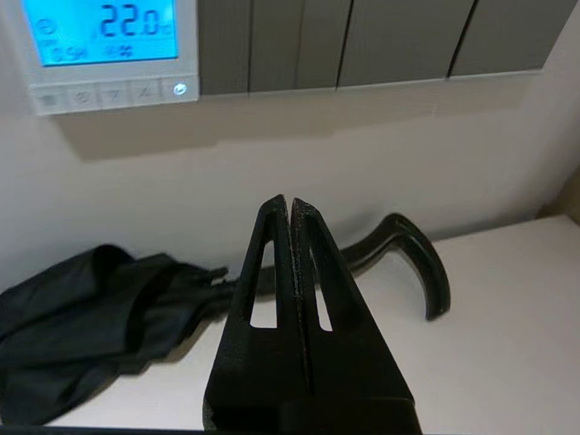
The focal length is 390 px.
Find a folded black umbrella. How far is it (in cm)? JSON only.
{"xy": [110, 301], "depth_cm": 24.5}
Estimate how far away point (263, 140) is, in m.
0.278
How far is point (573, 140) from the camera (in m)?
0.393
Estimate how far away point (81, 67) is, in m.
0.193
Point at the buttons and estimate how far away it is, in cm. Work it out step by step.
Location: (110, 95)
Edge pixels: (99, 96), (129, 93)
Apparent size = sqrt((129 - 99)^2 + (96 - 93)^2) = 30 px
Actual size ≈ 1.5 cm
Depth = focal length * actual size / apparent size = 390 * 1.5 / 30 = 19.5 cm
